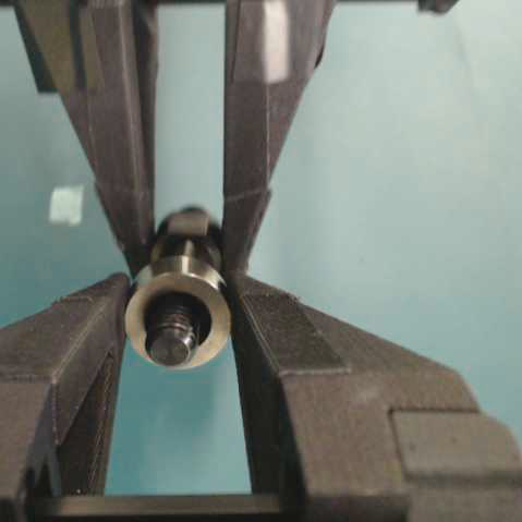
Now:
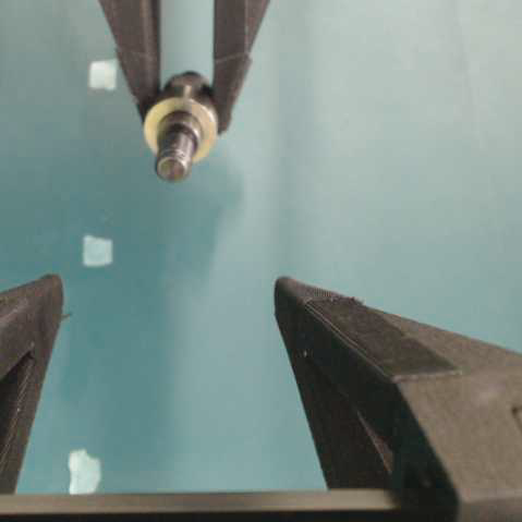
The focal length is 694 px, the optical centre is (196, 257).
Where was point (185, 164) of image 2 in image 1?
[188, 344]
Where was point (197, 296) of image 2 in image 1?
[196, 466]
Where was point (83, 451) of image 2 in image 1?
out of view
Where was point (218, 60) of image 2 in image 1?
[229, 197]
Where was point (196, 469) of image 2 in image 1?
out of view
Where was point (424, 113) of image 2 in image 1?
[466, 224]
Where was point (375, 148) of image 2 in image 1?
[410, 268]
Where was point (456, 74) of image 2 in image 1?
[499, 176]
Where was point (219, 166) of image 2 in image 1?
hidden
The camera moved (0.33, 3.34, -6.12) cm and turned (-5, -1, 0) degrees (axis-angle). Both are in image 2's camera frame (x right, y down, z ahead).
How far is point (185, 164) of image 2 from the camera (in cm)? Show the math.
In image 1: (188, 344)
Lens distortion: small
Without the rotation = (188, 344) rotated by (5, 1, 0) degrees = (200, 283)
Shift in y = 283 - 164 = 119 px
Pixels from centre = 283 - 257 = 26 px
Depth = (focal length * move down - pixels from centre * move ahead) / shift = (694 * 3.34 - 26 * (-6.12)) / 119 = (2317.96 - (-159.12)) / 119 = 2477.08 / 119 = 20.8 cm
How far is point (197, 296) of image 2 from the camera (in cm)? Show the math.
In image 1: (196, 466)
Lens distortion: small
Without the rotation = (196, 466) rotated by (5, 1, 0) degrees = (208, 402)
Shift in y = 402 - 296 = 106 px
Pixels from centre = 402 - 257 = 145 px
Depth = (focal length * move down - pixels from centre * move ahead) / shift = (694 * 3.34 - 145 * (-6.12)) / 106 = (2317.96 - (-887.4)) / 106 = 3205.36 / 106 = 30.2 cm
